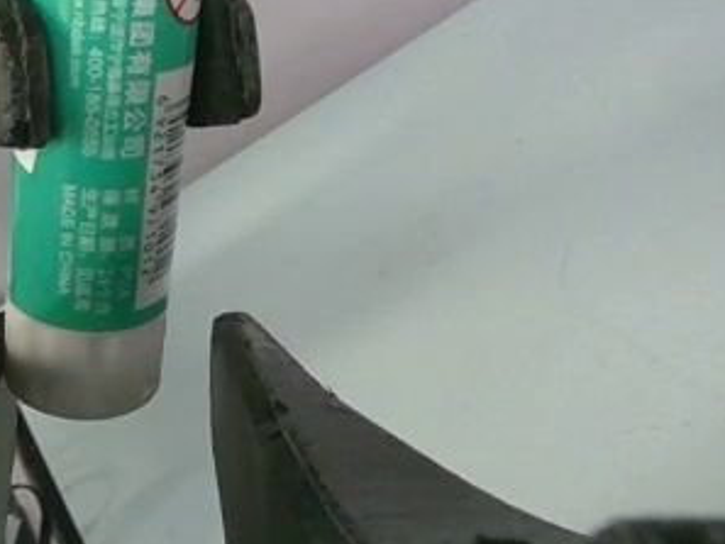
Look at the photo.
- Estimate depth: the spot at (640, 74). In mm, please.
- 715 millimetres
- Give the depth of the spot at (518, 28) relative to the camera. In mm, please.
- 772 millimetres
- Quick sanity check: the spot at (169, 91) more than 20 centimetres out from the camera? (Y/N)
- N
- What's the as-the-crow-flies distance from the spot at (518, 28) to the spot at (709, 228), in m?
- 0.221 metres
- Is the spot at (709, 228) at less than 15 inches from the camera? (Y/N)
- N
